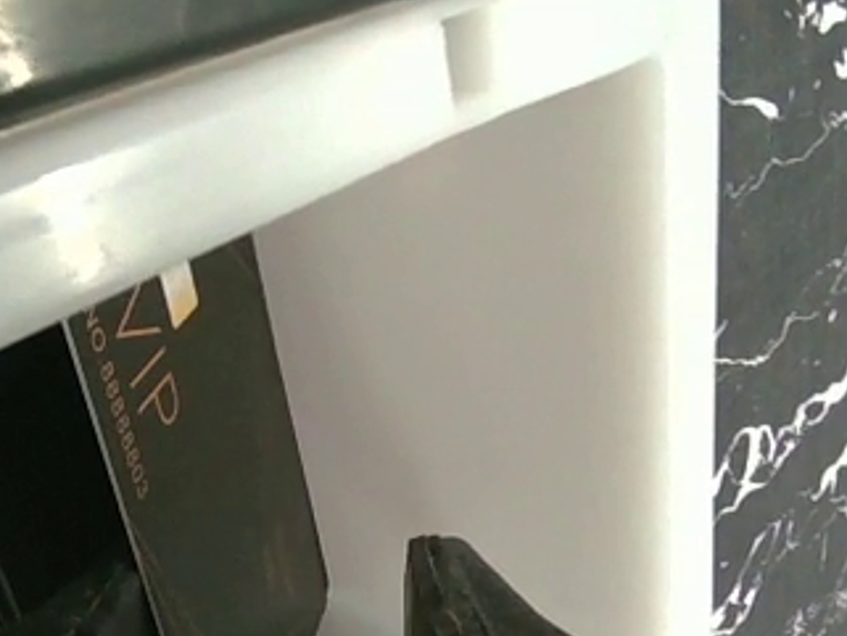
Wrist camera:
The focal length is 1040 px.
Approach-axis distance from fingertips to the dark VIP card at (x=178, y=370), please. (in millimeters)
About 10 millimeters
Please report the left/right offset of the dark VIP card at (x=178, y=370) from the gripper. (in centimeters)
Left by 1.3 centimeters
